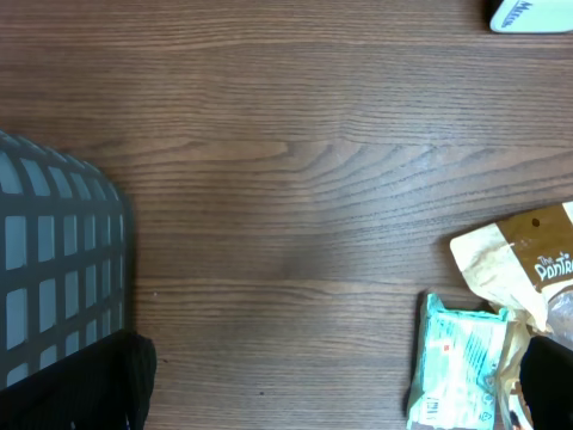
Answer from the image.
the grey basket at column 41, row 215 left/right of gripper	left
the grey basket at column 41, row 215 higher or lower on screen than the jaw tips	higher
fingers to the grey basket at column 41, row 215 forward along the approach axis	4 inches
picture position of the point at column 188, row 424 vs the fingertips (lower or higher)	lower
